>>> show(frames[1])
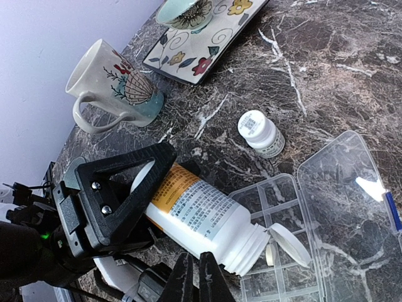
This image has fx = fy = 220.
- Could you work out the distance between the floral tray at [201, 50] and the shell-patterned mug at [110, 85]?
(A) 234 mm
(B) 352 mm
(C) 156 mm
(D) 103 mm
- (C)
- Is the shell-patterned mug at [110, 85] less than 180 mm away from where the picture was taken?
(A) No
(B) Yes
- (A)
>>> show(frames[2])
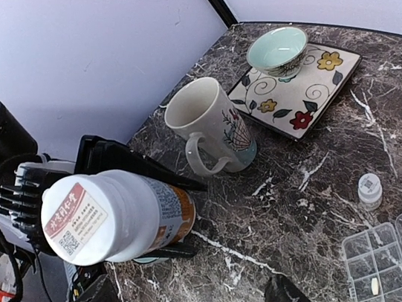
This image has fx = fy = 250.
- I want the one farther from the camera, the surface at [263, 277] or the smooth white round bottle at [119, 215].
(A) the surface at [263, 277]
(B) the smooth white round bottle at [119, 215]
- (A)
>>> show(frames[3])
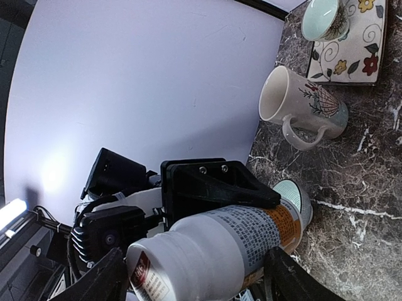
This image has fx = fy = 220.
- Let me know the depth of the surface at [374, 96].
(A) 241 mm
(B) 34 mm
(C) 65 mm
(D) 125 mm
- (A)
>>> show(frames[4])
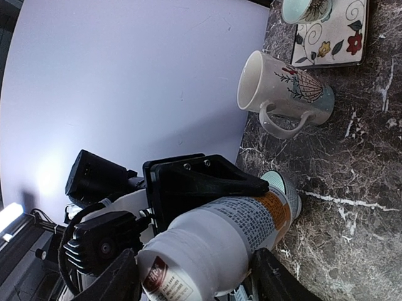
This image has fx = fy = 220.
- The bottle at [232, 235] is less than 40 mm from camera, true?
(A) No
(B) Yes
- (A)
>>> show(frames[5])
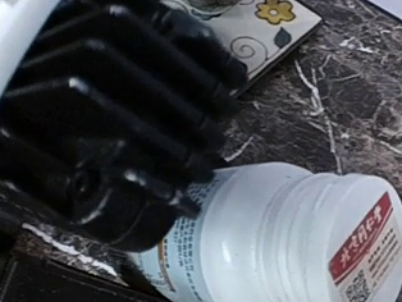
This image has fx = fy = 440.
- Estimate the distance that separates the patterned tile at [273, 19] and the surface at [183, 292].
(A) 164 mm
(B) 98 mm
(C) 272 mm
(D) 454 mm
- (D)
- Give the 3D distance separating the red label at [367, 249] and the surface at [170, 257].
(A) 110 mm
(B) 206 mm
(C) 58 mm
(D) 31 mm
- (C)
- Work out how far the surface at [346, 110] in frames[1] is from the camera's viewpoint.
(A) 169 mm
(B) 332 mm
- (A)
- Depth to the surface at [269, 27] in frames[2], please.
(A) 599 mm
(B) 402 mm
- (A)
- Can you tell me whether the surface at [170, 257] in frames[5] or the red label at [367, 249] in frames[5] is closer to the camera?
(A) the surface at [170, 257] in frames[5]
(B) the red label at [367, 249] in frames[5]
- (B)
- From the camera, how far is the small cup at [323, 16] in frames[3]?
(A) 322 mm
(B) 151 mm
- (A)
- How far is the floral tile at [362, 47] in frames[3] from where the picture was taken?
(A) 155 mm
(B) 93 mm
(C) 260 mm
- (C)
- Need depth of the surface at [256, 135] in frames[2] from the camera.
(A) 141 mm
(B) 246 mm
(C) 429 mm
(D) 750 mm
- (C)
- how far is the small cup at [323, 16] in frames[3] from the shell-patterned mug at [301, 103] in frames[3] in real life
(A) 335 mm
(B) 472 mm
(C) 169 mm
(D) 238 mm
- (D)
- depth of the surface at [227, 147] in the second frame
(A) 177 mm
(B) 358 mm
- (B)
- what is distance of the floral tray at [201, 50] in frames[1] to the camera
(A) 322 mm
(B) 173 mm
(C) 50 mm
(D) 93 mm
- (A)
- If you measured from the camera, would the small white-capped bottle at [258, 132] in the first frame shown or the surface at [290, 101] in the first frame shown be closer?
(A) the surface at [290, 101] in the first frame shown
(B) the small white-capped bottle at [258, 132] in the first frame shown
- (B)
